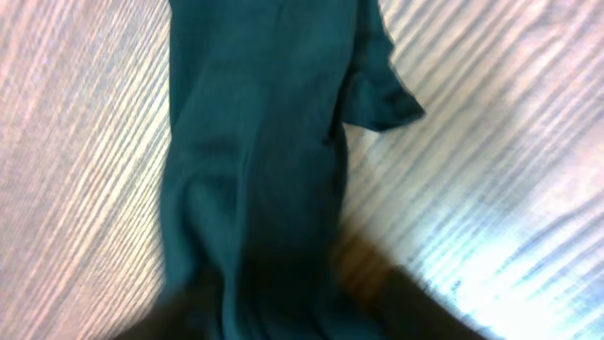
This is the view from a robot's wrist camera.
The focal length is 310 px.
Prompt: please estimate depth for point 478,233
Response: 17.4 centimeters.

Prompt: How far is it from point 164,213 over to point 310,60?
Response: 13.5 centimeters.

Prompt: I'd like the distance from the camera to point 478,192.
Response: 17.1 centimeters.

Prompt: By what amount is point 164,213 deeper than point 474,65?
Response: 4.1 centimeters.

Prompt: Where along the depth axis is point 54,69, counting from the camera?
Response: 20.9 centimeters.

Prompt: Along the viewing direction, how far away is point 544,132?
Response: 16.0 centimeters.

